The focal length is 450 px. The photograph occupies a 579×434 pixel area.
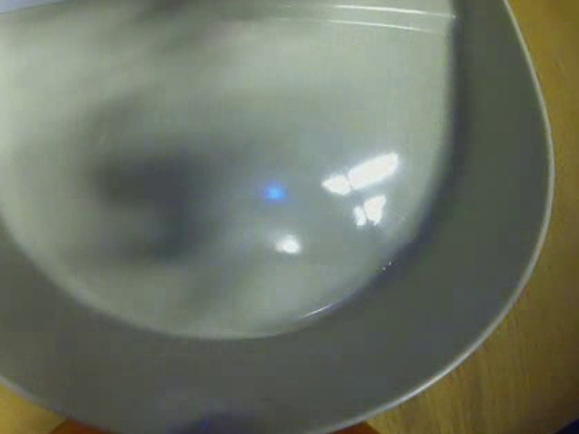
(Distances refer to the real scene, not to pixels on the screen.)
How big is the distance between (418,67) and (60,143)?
13.1cm

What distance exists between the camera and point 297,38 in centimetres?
14.0

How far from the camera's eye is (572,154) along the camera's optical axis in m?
0.161

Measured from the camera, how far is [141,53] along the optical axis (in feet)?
0.437

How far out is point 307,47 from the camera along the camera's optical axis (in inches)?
5.57

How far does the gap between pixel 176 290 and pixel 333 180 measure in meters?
0.067

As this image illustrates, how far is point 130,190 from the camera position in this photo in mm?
137

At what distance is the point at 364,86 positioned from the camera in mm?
147

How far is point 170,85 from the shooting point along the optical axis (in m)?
0.136

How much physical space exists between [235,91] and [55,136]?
6.4 cm

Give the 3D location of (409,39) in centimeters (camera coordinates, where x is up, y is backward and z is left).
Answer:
(7.3, -14.6, -4.6)

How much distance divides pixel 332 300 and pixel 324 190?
42mm

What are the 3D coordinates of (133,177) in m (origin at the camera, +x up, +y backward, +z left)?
(0.015, -0.137, 0.051)

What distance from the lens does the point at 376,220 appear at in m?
0.151

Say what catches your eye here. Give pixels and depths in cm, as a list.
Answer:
- dustpan (221,183): 14.2 cm
